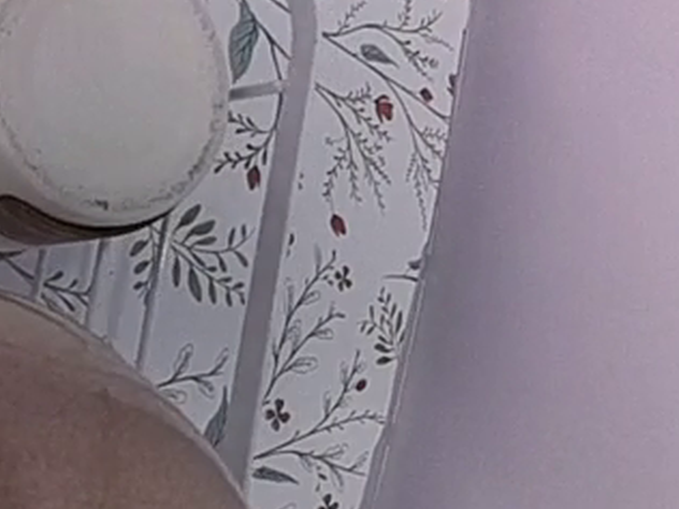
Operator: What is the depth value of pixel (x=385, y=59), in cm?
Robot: 39.1 cm.
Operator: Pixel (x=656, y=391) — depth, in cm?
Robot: 35.3 cm.
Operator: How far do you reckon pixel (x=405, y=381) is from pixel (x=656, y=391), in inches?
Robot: 5.6 in.
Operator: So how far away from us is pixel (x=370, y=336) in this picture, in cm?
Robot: 37.5 cm.
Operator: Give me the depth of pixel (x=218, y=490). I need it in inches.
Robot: 3.2 in.
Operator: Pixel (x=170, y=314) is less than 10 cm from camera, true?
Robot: No.
